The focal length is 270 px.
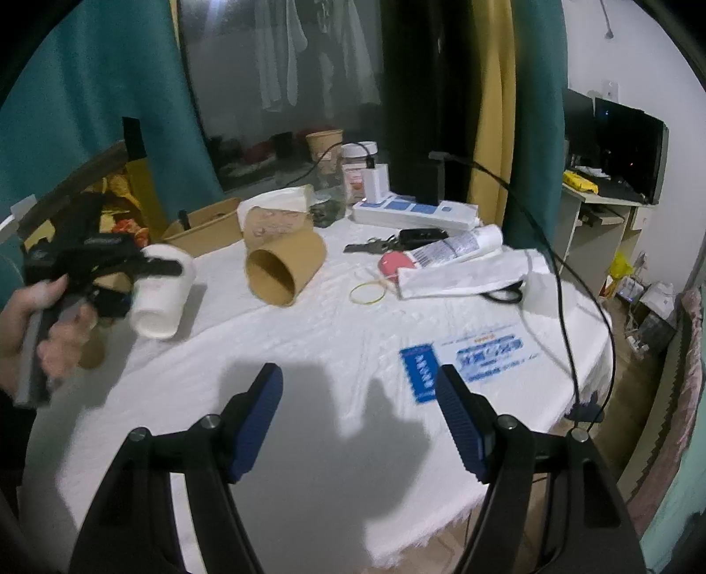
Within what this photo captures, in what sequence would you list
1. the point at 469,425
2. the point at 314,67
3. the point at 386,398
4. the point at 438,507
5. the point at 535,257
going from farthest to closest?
the point at 314,67 > the point at 535,257 > the point at 386,398 > the point at 438,507 > the point at 469,425

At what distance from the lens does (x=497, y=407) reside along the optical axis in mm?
173

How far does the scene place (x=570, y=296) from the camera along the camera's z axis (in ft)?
0.714

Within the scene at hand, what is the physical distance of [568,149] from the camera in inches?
23.96

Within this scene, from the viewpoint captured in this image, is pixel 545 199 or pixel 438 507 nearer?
pixel 438 507

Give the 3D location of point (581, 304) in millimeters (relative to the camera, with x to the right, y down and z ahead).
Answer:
(255, 10, 229)

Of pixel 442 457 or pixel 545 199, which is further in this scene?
pixel 545 199

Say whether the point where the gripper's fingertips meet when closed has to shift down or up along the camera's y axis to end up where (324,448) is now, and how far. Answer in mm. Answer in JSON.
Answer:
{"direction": "down", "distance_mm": 72}

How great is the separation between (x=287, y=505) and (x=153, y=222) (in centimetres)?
51.1

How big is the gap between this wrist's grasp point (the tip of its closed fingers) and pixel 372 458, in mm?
81

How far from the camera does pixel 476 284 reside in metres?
0.264

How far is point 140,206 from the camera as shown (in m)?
0.331

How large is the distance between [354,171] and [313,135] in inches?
4.96

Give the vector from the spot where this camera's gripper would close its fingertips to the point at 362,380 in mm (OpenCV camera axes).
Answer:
(3, 32, 82)

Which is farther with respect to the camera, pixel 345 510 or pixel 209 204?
pixel 209 204

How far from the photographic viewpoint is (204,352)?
253mm

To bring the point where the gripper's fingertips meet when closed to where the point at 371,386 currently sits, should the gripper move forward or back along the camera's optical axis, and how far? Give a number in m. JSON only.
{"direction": "forward", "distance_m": 0.077}

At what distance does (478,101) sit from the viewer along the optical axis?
58.8cm

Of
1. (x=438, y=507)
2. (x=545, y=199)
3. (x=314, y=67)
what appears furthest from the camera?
(x=314, y=67)

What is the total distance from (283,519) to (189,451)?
4.97 inches

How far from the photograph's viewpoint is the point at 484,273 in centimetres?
26.9

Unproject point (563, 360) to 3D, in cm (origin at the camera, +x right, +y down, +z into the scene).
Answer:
(18.7, 5.9, 18.8)

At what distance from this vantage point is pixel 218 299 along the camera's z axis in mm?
325

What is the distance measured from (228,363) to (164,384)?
0.083 metres

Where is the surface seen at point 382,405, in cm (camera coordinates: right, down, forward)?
(1.9, 8.3, 19.2)

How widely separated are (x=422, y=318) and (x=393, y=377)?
0.072 m

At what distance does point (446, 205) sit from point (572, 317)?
25.1 cm
